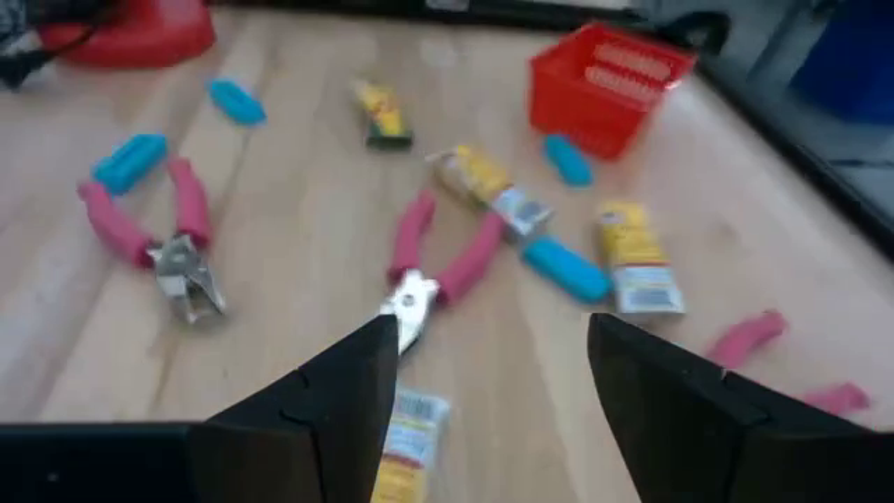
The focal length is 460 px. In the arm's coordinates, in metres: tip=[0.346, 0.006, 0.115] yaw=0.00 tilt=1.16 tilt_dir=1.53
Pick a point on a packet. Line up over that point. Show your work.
Packet: at (405, 447)
Spot straight below the gripper: (445, 497)
Error right in the image ≈ -0.018 m
Error up in the image ≈ 0.015 m
Image right, in the arm's axes = (cos(yaw), sin(yaw)) = (cos(0.00), sin(0.00)) = (1.000, 0.000)
Image up, in the arm's axes = (-sin(yaw), cos(yaw)) = (0.000, 1.000)
Move = error right * image right + error up * image up = -0.018 * (1.000, 0.000) + 0.015 * (0.000, 1.000) = (-0.018, 0.015) m
New position = tip + move = (0.346, 0.006) + (-0.018, 0.015) = (0.328, 0.021) m
Length of the move = sqrt((-0.018)^2 + 0.015^2) = 0.023 m
Lined up before moving (within 0.02 m)? 0.023 >= 0.02, so no
